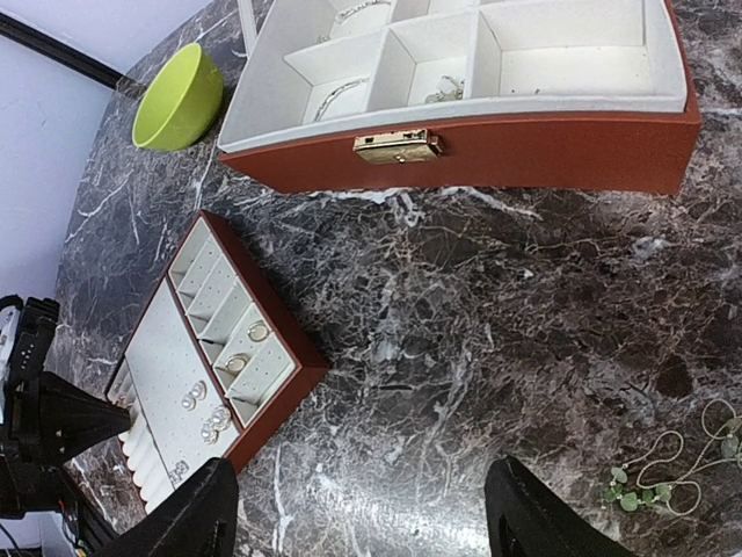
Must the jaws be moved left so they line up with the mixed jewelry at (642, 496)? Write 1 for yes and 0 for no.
0

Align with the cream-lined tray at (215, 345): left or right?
left

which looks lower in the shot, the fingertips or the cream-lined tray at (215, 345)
the fingertips

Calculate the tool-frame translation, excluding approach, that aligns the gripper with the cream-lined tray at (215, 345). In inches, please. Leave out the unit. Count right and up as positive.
(-3.7, -2.1)

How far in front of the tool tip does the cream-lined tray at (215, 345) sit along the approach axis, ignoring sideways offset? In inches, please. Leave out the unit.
5.4

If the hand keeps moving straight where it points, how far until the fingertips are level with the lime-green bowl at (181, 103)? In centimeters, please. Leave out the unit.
25.8

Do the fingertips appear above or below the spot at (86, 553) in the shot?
above

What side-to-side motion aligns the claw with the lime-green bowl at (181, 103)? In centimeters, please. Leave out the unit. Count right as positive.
-15.0

